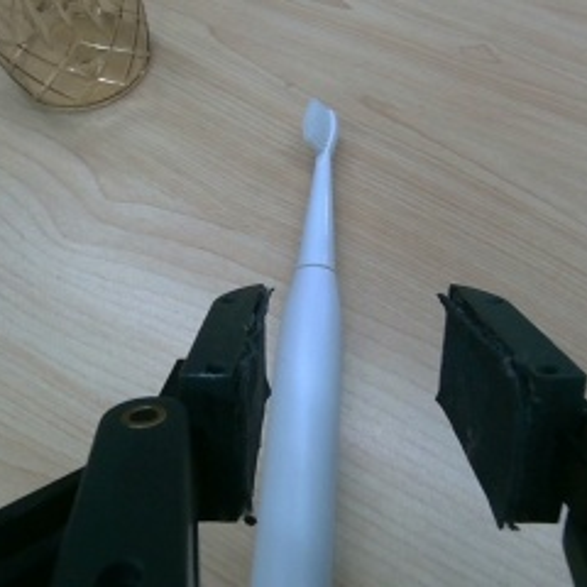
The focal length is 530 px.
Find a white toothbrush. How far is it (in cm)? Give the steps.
Position in the image: (306, 355)
Endpoints: (278, 342), (342, 348)
Apparent span = sqrt((342 - 278)^2 + (348 - 342)^2) = 64 px
Real span: about 2.3 cm
Depth = focal length * real span / apparent span = 530 * 2.3 / 64 = 19.0 cm
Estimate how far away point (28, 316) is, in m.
0.213
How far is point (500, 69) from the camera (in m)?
0.264
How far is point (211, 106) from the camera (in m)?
0.256
